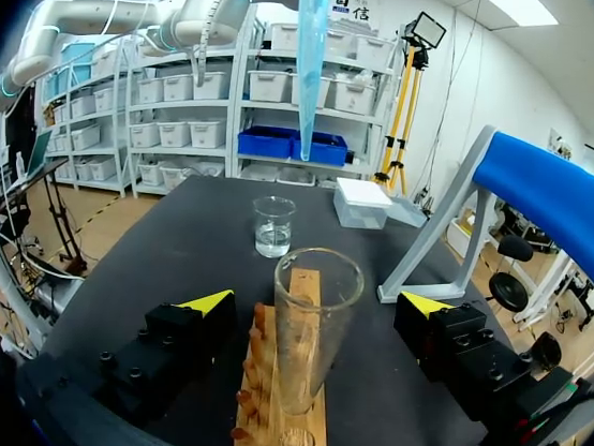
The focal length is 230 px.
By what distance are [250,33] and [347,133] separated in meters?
1.338

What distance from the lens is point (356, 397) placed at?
17.8 centimetres

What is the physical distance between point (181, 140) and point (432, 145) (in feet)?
8.287

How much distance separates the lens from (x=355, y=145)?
2.134 meters

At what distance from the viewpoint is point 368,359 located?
219mm

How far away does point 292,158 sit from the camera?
1.685m

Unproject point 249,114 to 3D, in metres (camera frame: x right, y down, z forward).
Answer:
(-0.470, -1.020, 1.936)

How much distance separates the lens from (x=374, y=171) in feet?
5.764

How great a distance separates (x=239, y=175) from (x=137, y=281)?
1690mm

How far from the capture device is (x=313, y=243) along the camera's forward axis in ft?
1.358

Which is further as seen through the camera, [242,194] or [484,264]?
[484,264]

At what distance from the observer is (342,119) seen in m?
2.023

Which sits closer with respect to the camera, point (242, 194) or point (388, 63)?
point (242, 194)

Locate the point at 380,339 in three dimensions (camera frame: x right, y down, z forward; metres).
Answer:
(0.101, 0.148, 0.244)

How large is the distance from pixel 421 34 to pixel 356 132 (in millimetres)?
1209

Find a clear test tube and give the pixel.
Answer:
[313,329]

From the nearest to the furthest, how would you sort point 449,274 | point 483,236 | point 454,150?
point 483,236
point 449,274
point 454,150

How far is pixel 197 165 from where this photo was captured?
1.950m
